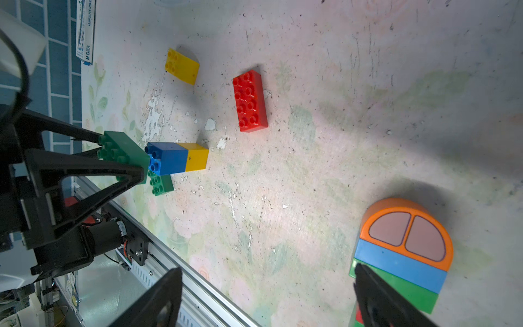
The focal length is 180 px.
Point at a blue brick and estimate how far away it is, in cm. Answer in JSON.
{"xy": [398, 265], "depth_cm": 15.7}
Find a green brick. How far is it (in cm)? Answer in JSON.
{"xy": [420, 296], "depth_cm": 15.1}
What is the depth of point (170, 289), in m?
0.084
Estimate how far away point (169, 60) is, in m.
0.290
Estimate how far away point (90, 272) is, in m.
0.609
